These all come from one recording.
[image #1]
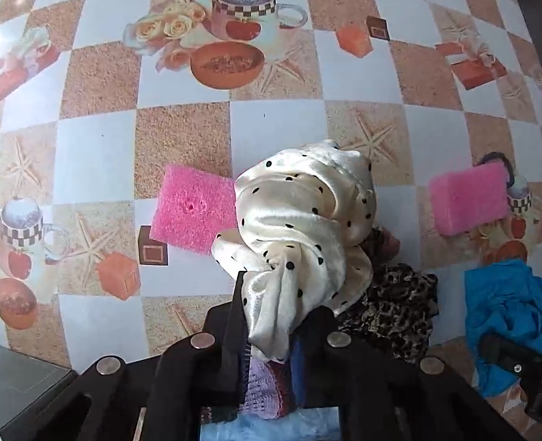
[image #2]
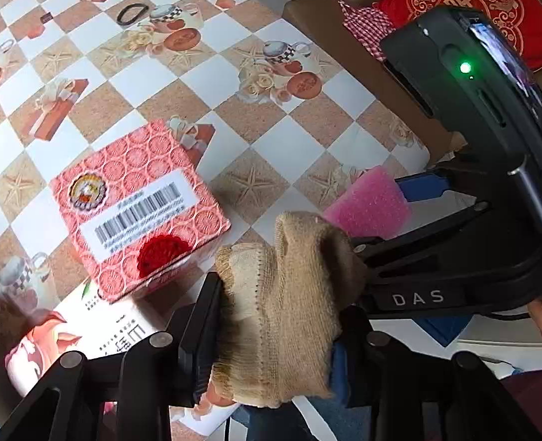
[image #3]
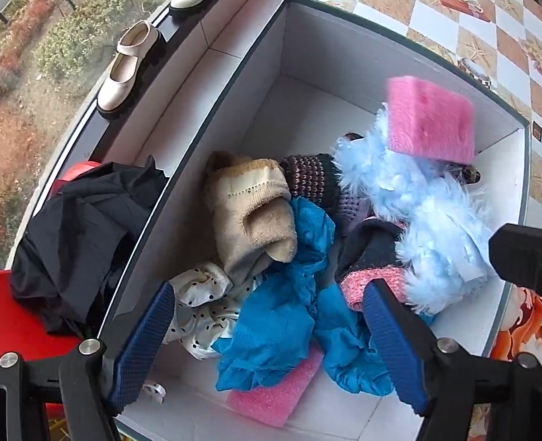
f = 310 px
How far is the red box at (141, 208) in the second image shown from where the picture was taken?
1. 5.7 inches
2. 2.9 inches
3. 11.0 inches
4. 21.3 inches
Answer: 1.
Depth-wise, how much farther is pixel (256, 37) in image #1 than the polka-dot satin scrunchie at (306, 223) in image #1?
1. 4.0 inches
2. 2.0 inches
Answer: 1.
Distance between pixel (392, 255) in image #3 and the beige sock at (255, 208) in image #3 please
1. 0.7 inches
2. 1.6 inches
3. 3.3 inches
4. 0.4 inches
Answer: 3.
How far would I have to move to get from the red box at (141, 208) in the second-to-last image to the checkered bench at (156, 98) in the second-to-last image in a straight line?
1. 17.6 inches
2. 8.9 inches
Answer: 2.
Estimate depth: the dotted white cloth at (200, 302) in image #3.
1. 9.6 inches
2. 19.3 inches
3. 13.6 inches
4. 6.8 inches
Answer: 4.
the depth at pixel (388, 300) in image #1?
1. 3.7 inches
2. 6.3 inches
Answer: 2.
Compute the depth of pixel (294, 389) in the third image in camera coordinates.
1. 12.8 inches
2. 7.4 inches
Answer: 2.
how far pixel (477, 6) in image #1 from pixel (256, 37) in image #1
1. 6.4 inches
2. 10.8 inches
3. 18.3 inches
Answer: 2.
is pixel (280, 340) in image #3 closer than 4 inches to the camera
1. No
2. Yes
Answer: 1.
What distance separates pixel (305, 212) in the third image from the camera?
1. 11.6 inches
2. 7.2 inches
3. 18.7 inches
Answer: 2.
